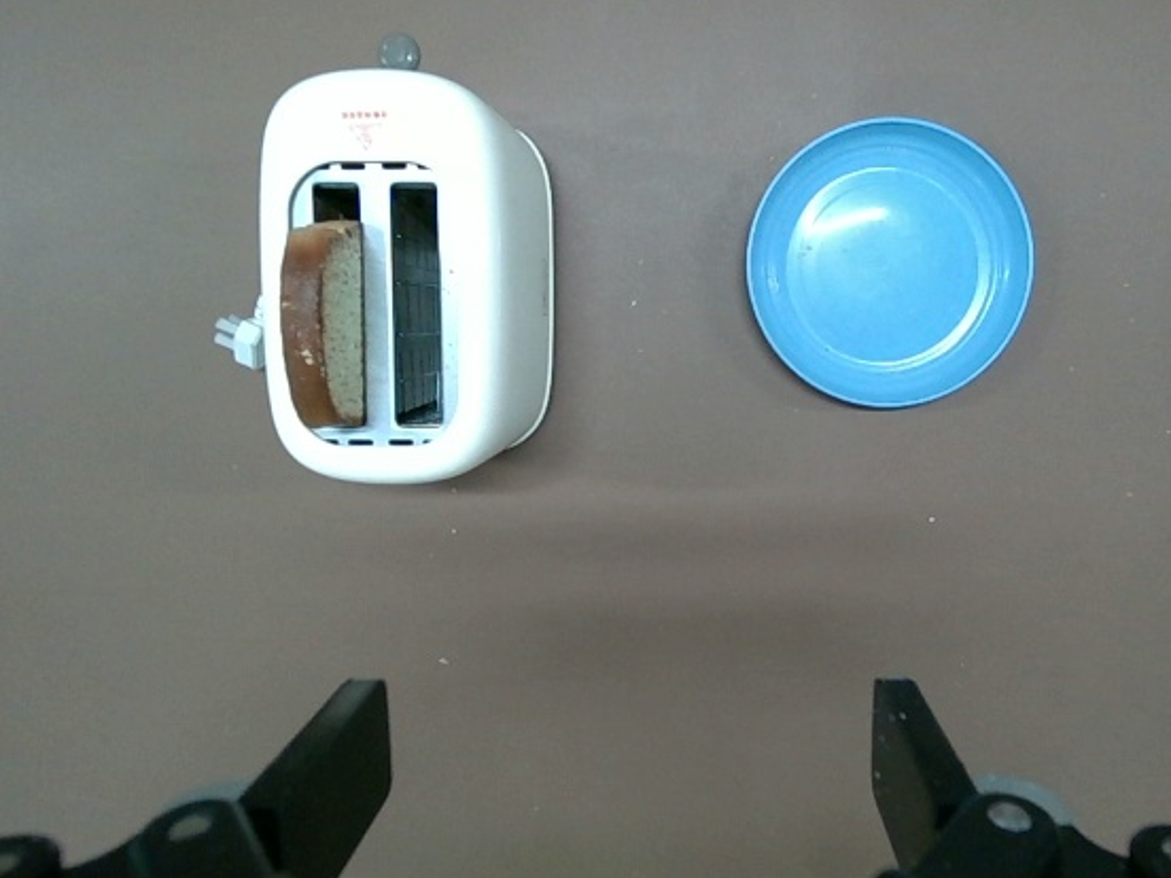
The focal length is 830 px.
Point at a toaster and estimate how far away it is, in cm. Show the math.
Pixel: (385, 155)
Opposite edges: (385, 66), (385, 482)
Apparent size = 482 − 66 = 416 px
Real size ≈ 21.9 cm
Depth = focal length × real size / apparent size = 830 × 21.9 / 416 = 43.7 cm
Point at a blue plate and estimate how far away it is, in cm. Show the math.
Pixel: (887, 261)
Opposite edges: (889, 119), (889, 406)
Apparent size = 406 − 119 = 287 px
Real size ≈ 19.7 cm
Depth = focal length × real size / apparent size = 830 × 19.7 / 287 = 57.0 cm
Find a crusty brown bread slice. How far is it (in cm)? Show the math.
Pixel: (323, 255)
Opposite edges: (320, 223), (324, 425)
Apparent size = √((324 − 320)² + (425 − 223)²) = 202 px
Real size ≈ 9.8 cm
Depth = focal length × real size / apparent size = 830 × 9.8 / 202 = 40.3 cm
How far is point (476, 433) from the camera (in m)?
0.441
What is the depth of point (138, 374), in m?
0.600
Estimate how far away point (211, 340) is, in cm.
59.8
